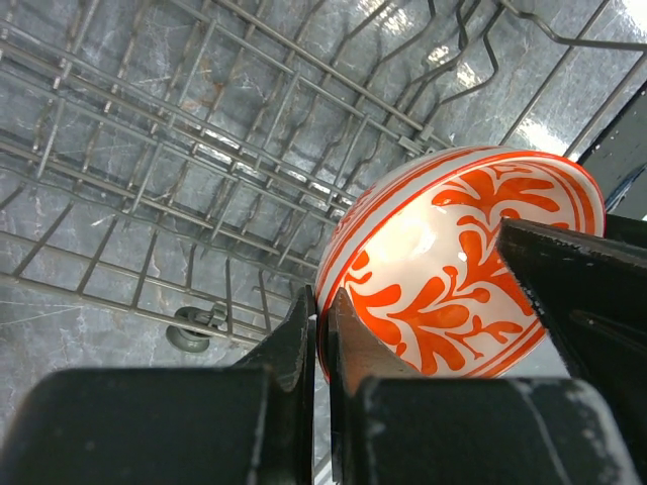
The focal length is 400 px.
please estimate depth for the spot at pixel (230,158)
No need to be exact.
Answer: 29 centimeters.
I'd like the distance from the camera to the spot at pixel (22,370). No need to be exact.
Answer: 34 centimeters.
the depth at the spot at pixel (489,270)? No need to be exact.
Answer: 18 centimeters.
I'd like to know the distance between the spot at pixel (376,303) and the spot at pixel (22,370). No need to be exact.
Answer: 33 centimeters.
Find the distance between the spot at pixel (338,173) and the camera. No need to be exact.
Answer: 31 centimeters.
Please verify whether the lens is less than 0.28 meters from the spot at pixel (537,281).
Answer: Yep.
